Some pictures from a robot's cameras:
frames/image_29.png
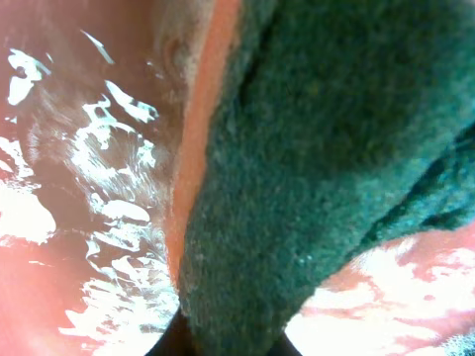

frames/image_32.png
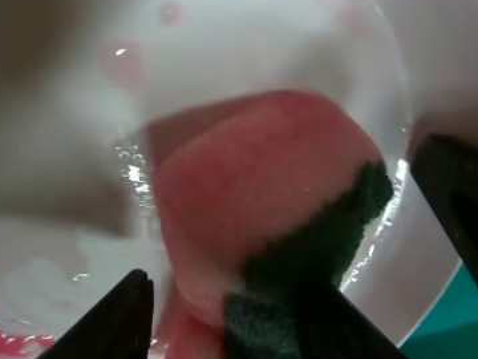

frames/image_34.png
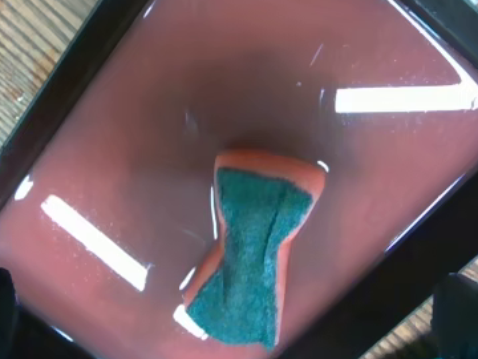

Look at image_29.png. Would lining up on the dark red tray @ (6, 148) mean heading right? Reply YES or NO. NO
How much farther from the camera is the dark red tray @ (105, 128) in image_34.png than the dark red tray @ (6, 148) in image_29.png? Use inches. 5.6 inches
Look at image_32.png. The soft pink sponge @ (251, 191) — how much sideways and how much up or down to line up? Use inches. right 0.2 inches, up 0.9 inches
